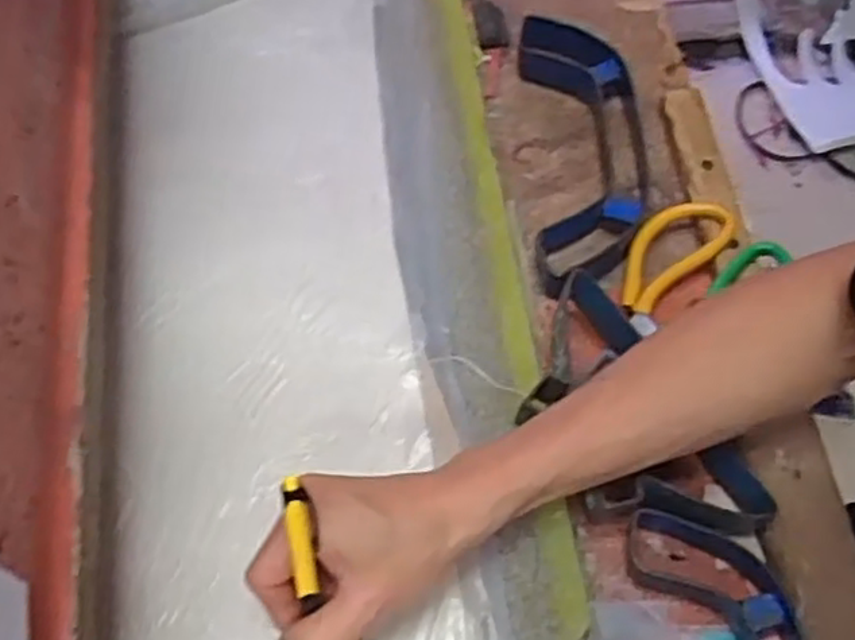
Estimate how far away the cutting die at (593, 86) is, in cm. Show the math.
Edges: (531, 15), (556, 297)
Actual span ≈ 21.5 cm
Apparent span = √((556 - 531)² + (297 - 15)²) = 283 px
Focal length ≈ 890 px
Distance from the camera = focal length × actual span / apparent span = 890 × 21.5 / 283 = 67.6 cm
